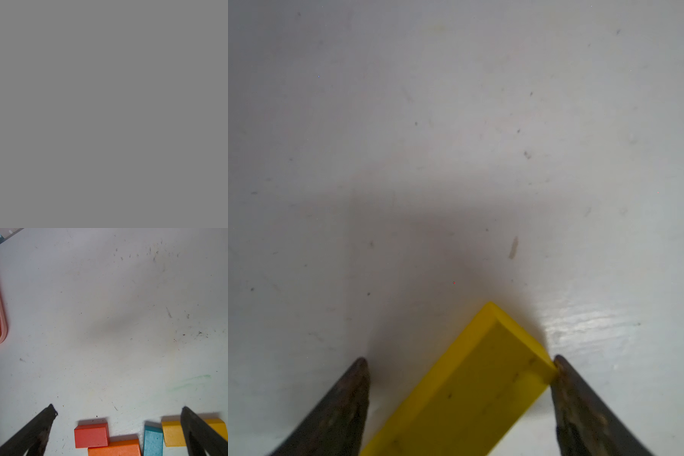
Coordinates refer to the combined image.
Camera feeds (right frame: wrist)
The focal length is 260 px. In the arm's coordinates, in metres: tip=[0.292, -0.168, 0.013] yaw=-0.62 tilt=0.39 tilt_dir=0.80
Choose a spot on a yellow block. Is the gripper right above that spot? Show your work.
Yellow block: at (480, 386)
Spot straight below the gripper: (457, 368)
Gap right in the image ~ 0.006 m
Gap up in the image ~ 0.003 m
Image right, in the arm's axes = (cos(yaw), sin(yaw)) = (cos(-0.62), sin(-0.62)) = (0.814, -0.581)
Image up, in the arm's axes = (-sin(yaw), cos(yaw)) = (0.581, 0.814)
Move = gap right * image right + gap up * image up = 0.006 * (0.814, -0.581) + 0.003 * (0.581, 0.814) = (0.007, -0.001) m
New position = tip + move = (0.292, -0.168) + (0.007, -0.001) = (0.299, -0.169) m
Length of the move = sqrt(0.007**2 + (-0.001)**2) = 0.007 m
Lined up (within 0.02 m)? 0.007 < 0.02, so yes
